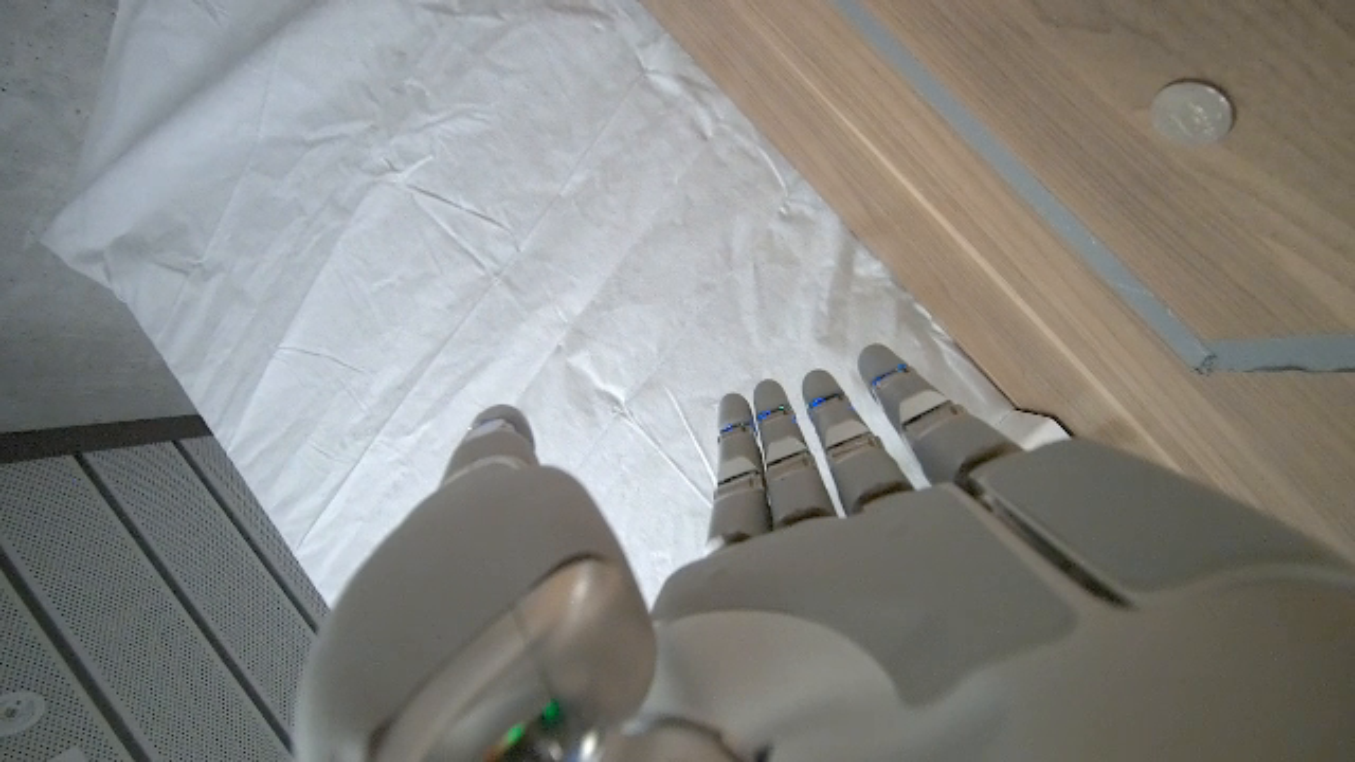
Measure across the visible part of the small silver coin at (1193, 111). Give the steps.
Physical size ≈ 2.1 cm
Endpoints: (1193, 79), (1193, 144)
Size in pixels = 144 − 79 = 65 px
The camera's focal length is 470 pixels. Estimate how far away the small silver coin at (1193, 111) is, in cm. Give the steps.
Depth = focal length × physical size ÷ size in pixels = 470 × 2.1 ÷ 65 = 15.2 cm
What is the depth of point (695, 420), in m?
0.55
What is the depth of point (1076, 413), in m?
0.39
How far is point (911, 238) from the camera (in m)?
0.41
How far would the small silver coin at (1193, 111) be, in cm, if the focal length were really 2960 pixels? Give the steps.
Depth = focal length × physical size ÷ size in pixels = 2960 × 2.1 ÷ 65 = 95.6 cm
